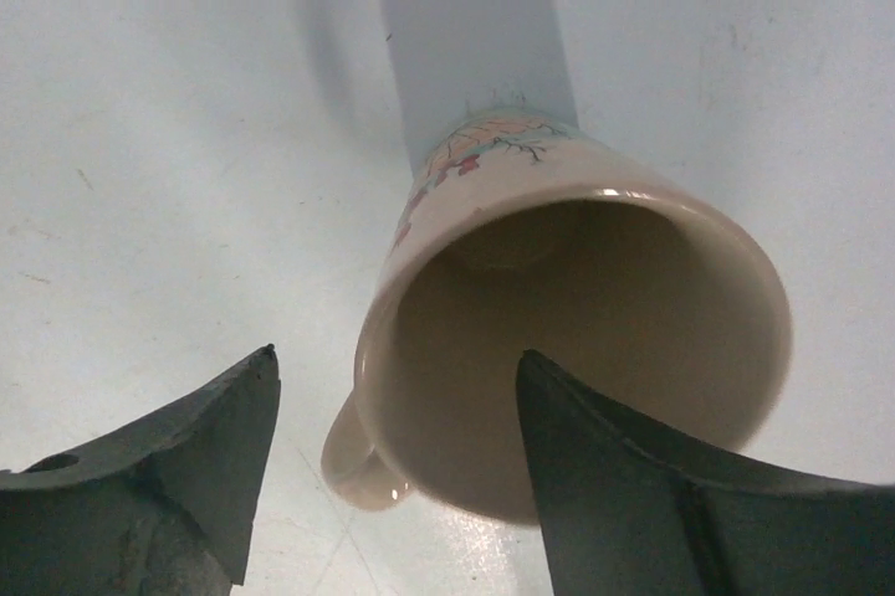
Operator: Told to pick the object farther left in the photo, which should the robot choose: the painted mug near (561, 257) or the mug handle near (363, 481)?
Robot: the mug handle
Operator: If the wrist camera were aimed at the painted mug near (561, 257), which way should it pan to aim at the mug handle near (363, 481), right or left?
Robot: left
Operator: Discarding the one that sits higher in the picture, which of the painted mug near (561, 257) or the mug handle near (363, 481) is kept?
Robot: the mug handle
